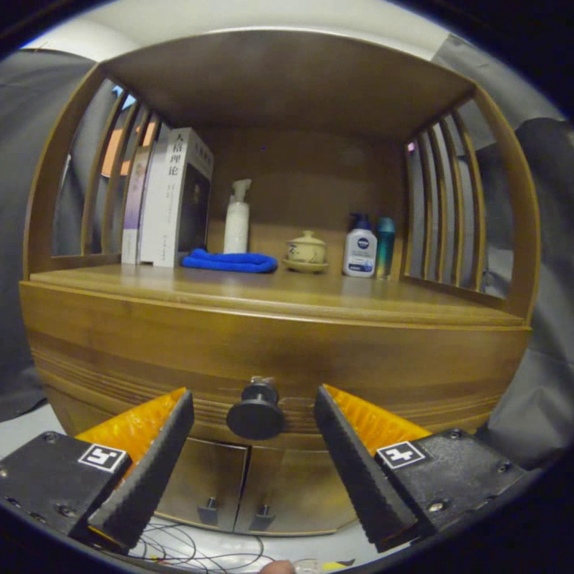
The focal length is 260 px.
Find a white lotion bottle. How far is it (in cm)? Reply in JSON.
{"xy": [359, 249], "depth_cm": 46.5}
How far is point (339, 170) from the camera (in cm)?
47.0
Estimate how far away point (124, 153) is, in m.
0.32
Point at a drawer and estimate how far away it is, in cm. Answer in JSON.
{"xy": [278, 359], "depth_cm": 17.4}
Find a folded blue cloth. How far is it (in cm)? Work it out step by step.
Pixel: (229, 261)
Edge pixels: (184, 257), (277, 265)
Size in the image = √((277 - 184)² + (265 - 257)²) = 93 px
Actual size ≈ 14.3 cm
Depth = focal length · actual size / size in the image = 260 · 14.3 / 93 = 40.0 cm
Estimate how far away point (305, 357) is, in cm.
17.1
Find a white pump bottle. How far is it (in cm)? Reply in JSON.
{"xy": [236, 219], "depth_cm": 47.1}
